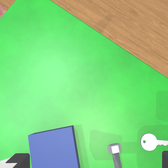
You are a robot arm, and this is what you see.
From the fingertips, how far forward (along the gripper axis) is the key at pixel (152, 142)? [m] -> Estimated 0.122 meters.
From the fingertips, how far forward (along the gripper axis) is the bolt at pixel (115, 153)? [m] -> Estimated 0.109 meters.
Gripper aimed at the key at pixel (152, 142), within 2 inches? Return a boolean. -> false
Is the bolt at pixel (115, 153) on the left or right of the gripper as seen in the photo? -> right
